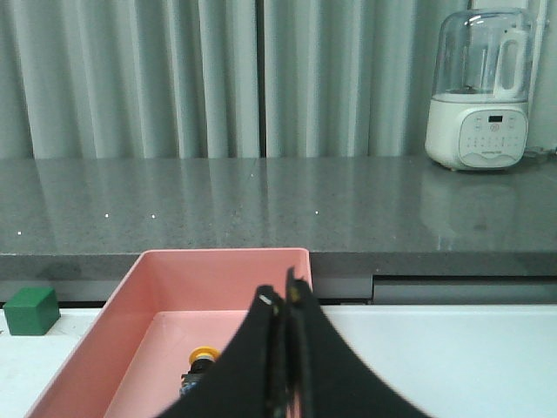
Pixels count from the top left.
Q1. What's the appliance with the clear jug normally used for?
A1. It's used for blending food or drinks.

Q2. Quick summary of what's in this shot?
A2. A dark gripper reaches over a white surface with a pink bin and a green block, with a blender on a grey counter and curtains behind.

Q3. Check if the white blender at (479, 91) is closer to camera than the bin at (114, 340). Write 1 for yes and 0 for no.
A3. 0

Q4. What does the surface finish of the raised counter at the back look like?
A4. It's glossy and reflective, with small pale specks.

